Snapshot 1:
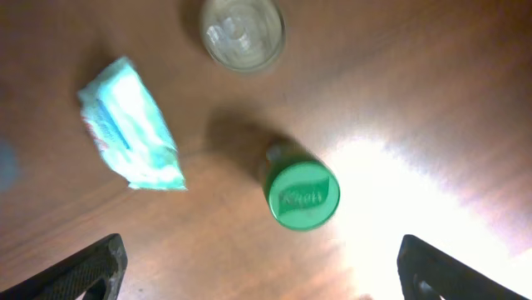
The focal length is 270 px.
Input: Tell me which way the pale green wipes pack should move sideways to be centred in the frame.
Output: right
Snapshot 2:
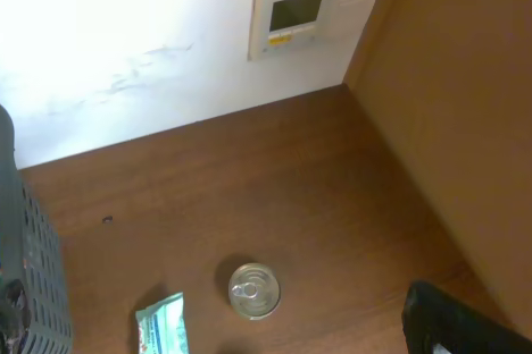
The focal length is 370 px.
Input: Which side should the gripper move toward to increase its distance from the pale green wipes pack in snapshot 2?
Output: right
